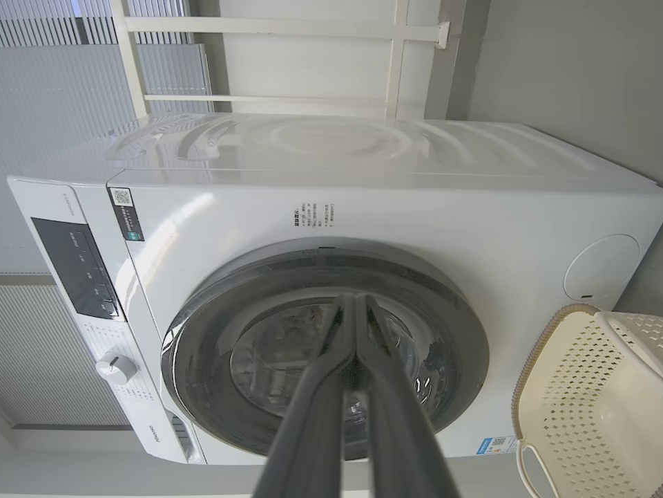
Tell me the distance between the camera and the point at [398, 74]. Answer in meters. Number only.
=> 1.064
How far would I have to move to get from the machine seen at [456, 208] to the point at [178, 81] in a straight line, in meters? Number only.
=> 1.071
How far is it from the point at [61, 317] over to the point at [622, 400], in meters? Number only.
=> 1.907
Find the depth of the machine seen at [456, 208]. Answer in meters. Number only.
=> 0.382
